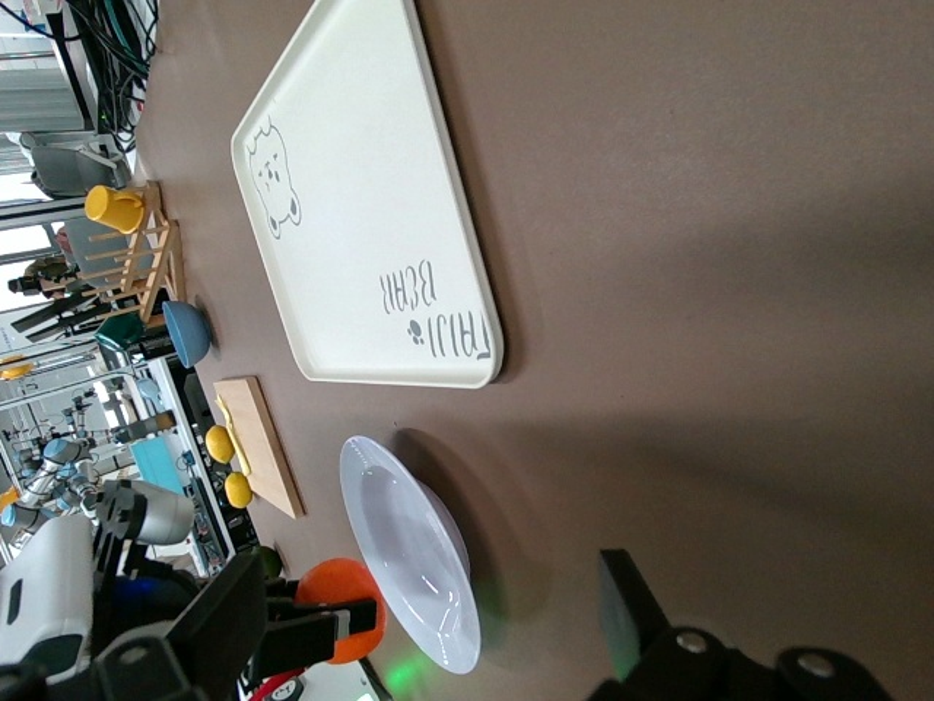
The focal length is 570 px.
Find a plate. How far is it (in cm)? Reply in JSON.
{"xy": [415, 570], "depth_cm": 54.1}
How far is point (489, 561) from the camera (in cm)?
43.9
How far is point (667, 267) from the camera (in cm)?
23.1
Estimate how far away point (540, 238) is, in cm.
28.5
